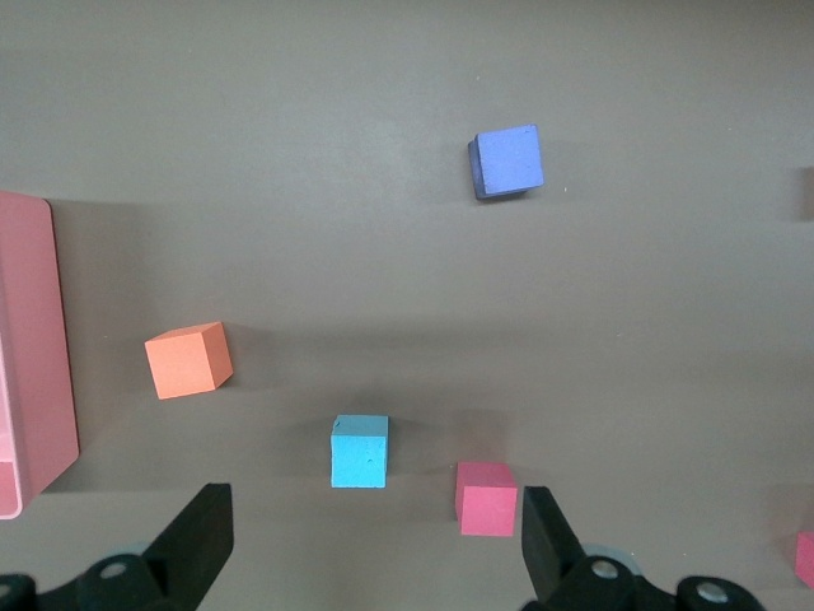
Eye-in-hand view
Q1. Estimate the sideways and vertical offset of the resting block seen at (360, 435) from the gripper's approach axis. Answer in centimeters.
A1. left: 4.3 cm; down: 9.8 cm

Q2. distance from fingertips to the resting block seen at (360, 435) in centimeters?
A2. 35.9 cm

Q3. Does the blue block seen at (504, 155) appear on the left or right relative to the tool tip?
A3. right

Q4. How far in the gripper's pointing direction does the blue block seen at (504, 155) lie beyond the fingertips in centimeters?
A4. 33.0 cm

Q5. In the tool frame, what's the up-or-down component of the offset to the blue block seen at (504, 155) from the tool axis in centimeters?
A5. up: 18.4 cm

